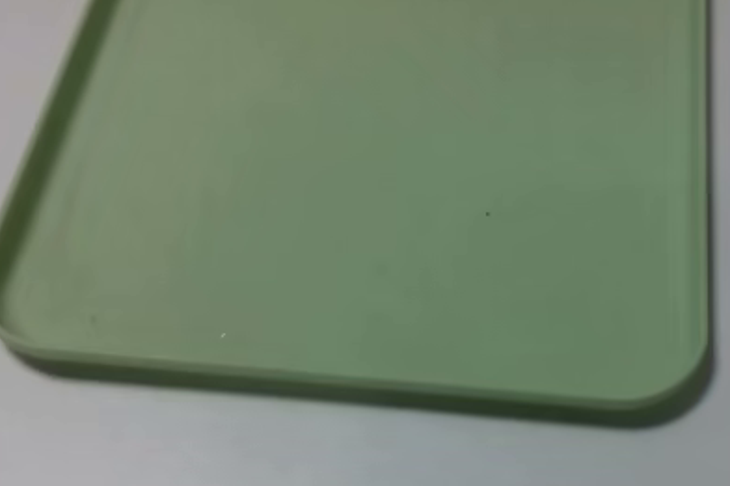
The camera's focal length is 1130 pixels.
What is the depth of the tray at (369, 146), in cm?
43.6
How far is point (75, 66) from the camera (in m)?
0.46
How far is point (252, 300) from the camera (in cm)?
40.6
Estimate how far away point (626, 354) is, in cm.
39.9
